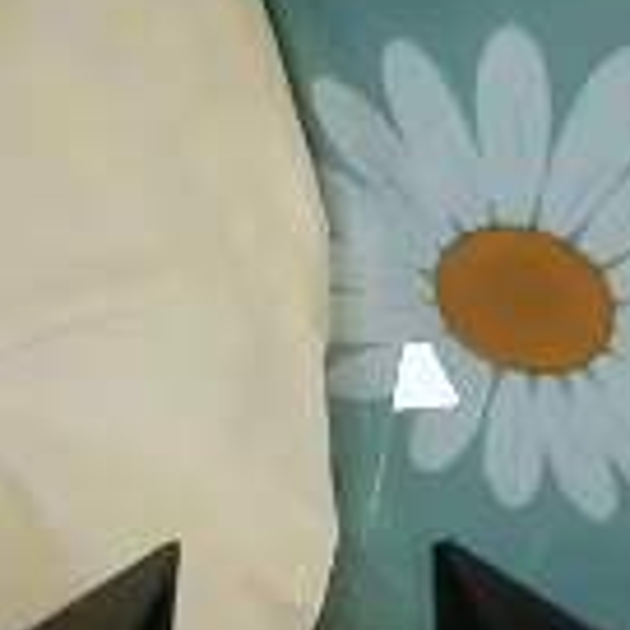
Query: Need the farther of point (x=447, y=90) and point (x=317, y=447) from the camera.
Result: point (x=317, y=447)
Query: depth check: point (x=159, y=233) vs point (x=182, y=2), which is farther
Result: point (x=159, y=233)
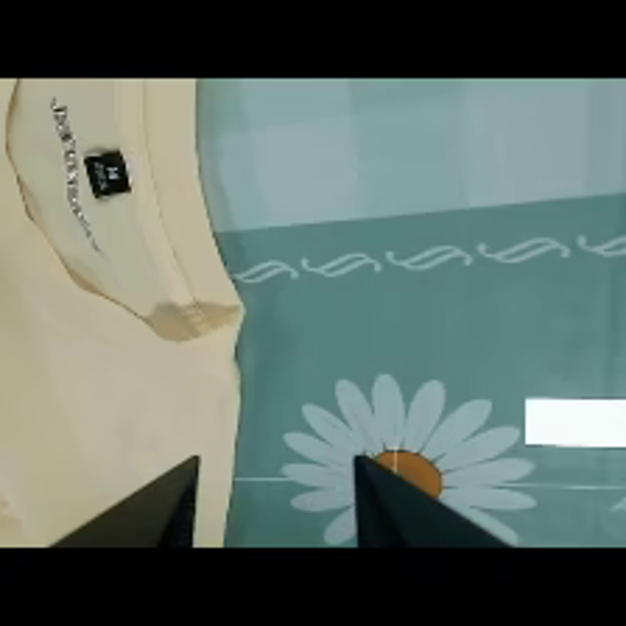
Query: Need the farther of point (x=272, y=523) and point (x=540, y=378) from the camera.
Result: point (x=272, y=523)
